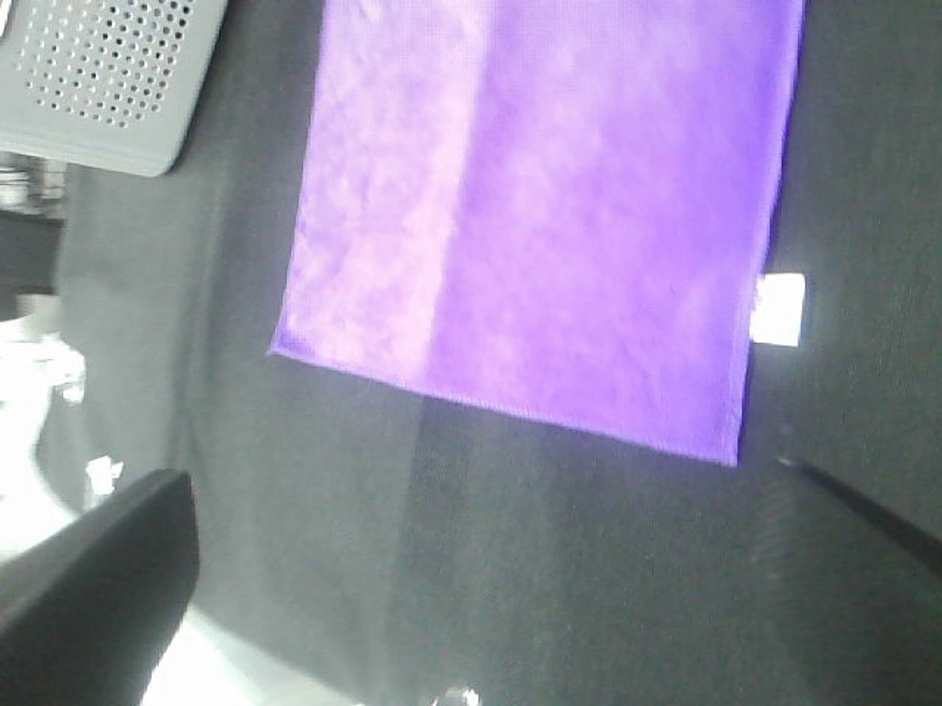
The estimate for the length of the tag at (x=780, y=293) is 1.0 in.
In this image, the depth of the tag at (x=780, y=293) is roughly 10.7 in.
